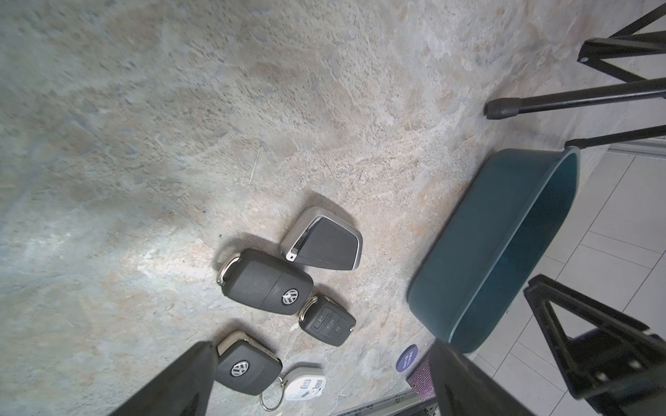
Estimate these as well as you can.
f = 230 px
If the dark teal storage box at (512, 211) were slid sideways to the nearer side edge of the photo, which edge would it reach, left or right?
right
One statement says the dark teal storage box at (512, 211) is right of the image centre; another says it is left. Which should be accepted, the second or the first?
the first
